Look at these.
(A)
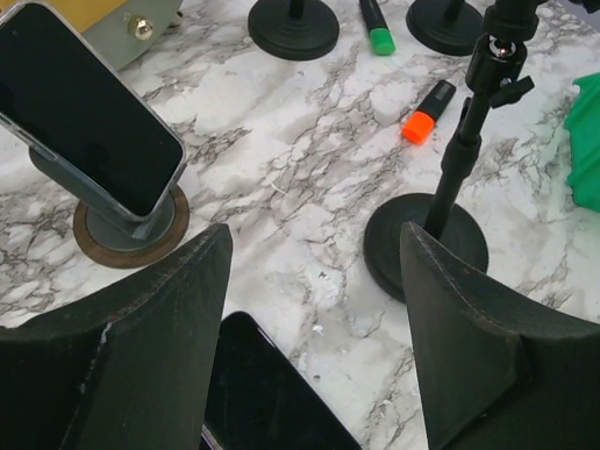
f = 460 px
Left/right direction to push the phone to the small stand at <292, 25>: right.
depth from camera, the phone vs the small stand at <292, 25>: closer
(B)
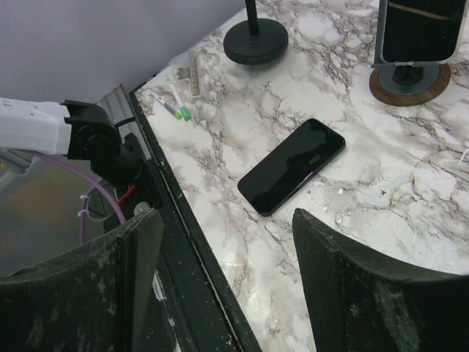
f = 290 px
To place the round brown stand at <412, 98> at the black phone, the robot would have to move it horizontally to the left in the image.
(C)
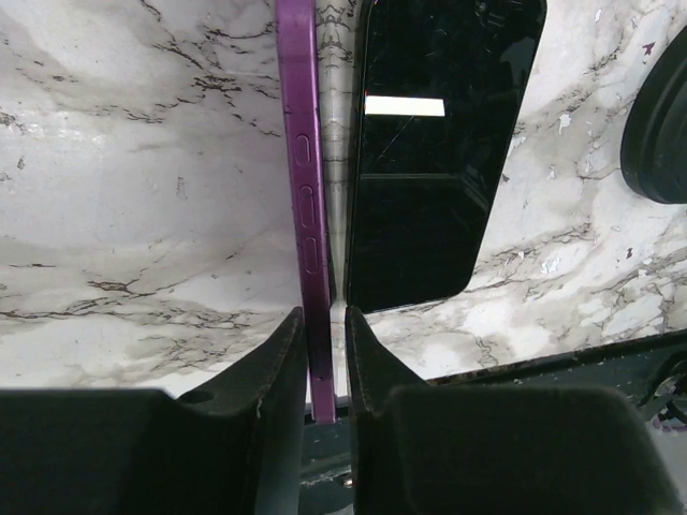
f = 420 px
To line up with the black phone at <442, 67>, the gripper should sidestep right.
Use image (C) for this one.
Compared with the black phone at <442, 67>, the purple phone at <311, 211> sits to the left in the photo.
